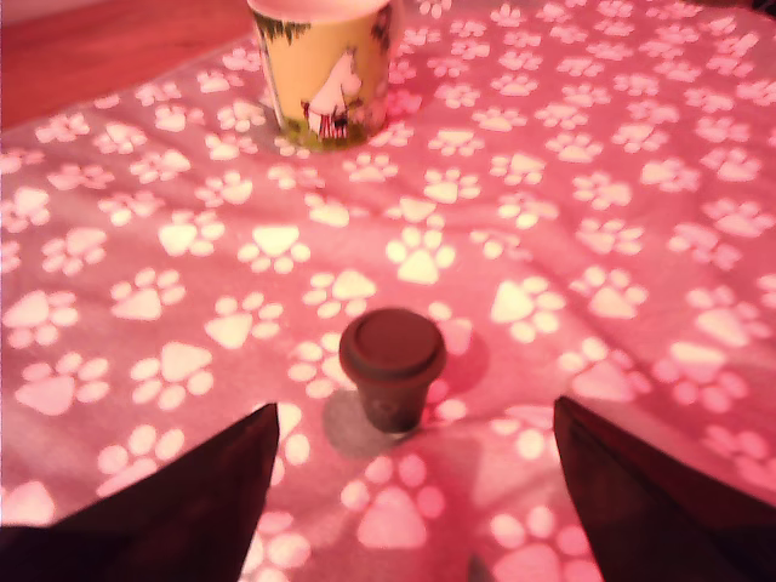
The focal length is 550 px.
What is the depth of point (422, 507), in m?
0.178
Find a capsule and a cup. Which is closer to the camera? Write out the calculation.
Capsule: pixel (393, 367), depth ≈ 17.3 cm
Cup: pixel (323, 70), depth ≈ 30.3 cm
Comparison: 17.3 < 30.3
Answer: capsule
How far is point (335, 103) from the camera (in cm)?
32.0
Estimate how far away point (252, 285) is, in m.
0.257
